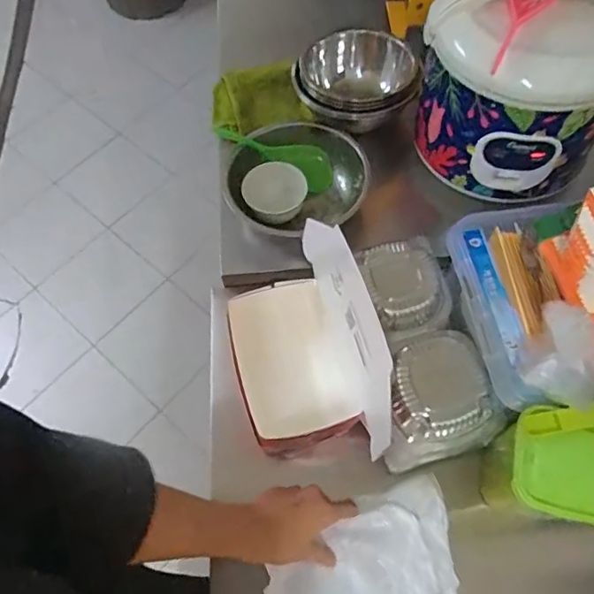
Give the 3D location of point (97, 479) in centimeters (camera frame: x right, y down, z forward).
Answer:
(-15.5, 14.2, 41.2)

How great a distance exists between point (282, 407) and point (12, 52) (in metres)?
2.229

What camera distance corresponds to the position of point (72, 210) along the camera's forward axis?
1.844 m

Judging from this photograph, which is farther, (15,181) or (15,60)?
(15,60)

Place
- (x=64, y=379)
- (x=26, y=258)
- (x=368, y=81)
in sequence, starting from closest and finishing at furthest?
1. (x=368, y=81)
2. (x=64, y=379)
3. (x=26, y=258)

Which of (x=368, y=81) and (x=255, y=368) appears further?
(x=368, y=81)

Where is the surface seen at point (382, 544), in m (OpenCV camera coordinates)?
(0.095, 0.274, 0.588)

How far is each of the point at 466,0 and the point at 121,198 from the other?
4.843 ft

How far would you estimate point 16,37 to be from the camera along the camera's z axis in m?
2.151

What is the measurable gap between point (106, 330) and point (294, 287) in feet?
3.662

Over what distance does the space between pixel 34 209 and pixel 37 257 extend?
0.205 m

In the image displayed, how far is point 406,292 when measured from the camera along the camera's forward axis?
0.616 m

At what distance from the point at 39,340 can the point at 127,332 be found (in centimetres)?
25.2

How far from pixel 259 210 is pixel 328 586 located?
469 mm

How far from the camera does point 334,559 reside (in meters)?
0.588

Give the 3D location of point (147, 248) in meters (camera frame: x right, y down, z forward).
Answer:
(-0.504, -0.162, 1.786)

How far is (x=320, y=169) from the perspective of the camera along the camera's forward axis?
79.1 centimetres

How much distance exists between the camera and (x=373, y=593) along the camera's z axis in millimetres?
577

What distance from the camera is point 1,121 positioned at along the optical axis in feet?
6.710

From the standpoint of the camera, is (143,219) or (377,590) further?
(143,219)

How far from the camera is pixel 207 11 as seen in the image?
86.25 inches

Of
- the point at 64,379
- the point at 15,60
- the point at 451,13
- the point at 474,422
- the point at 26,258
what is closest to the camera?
the point at 474,422

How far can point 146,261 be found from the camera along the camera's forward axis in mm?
1776
